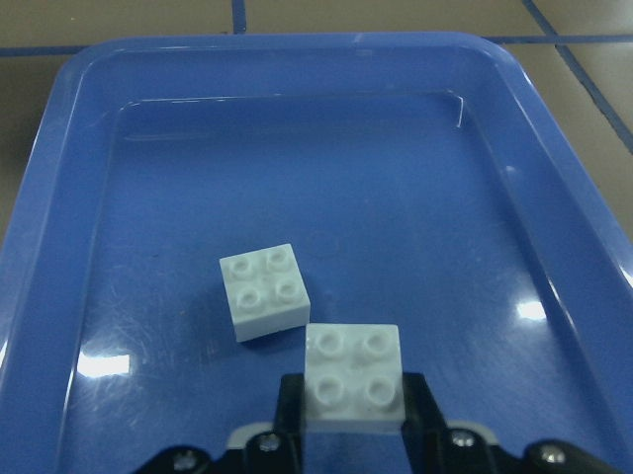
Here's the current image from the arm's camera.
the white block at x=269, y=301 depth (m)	0.186
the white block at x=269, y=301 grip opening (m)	0.031
